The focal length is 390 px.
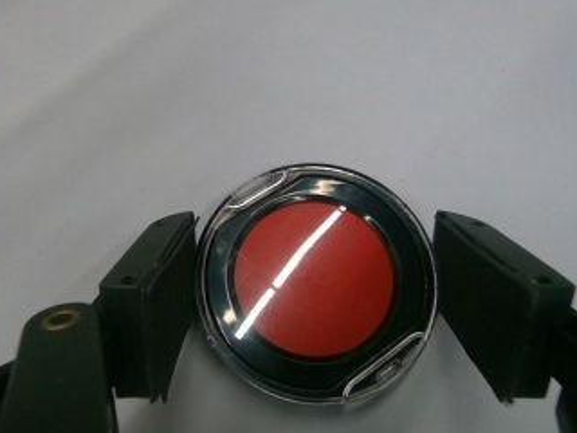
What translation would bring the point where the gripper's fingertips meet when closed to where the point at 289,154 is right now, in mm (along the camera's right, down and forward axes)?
(-5, -28, 12)

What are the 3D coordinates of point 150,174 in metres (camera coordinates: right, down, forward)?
(-0.043, -0.013, 0.121)

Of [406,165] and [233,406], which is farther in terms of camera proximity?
[406,165]

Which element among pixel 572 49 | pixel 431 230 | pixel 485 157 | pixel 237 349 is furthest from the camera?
pixel 572 49

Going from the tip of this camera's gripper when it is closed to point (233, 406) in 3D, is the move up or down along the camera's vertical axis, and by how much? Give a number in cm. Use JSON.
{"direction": "down", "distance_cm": 4.0}

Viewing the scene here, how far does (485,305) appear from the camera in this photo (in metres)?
0.08

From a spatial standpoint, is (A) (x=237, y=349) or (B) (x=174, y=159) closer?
(A) (x=237, y=349)

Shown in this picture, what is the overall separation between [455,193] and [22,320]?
130mm

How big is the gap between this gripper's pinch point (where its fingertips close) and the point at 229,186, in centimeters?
2.9

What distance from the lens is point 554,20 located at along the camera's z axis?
157 millimetres

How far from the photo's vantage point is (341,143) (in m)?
0.13

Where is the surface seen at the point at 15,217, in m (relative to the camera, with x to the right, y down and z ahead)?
(-0.082, 0.000, 0.113)

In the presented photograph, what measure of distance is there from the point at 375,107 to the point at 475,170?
0.04m

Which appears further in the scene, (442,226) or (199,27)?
(199,27)

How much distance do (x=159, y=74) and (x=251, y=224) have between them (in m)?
0.08

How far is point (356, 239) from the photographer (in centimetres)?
8.8

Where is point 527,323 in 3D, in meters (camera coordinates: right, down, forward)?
(0.040, 0.018, 0.067)

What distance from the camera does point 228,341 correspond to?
7.9cm

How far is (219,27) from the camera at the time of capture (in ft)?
0.49

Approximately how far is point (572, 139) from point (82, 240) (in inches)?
6.31

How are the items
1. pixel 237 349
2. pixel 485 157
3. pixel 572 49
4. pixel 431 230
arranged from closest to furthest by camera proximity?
pixel 237 349
pixel 431 230
pixel 485 157
pixel 572 49

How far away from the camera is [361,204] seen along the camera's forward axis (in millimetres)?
91

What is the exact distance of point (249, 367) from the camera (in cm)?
7.8

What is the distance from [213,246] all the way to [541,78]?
0.14 metres

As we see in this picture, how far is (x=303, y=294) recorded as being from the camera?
82 millimetres

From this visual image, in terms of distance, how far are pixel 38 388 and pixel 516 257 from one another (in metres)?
0.08

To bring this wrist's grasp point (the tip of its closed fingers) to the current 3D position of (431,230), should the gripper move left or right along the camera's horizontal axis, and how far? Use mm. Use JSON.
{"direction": "right", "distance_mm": 34}
